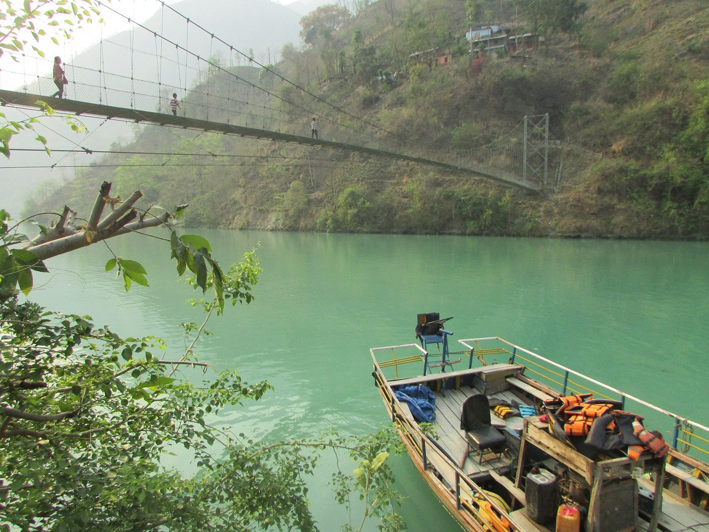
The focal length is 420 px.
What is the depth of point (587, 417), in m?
2.54
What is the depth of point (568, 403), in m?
2.94
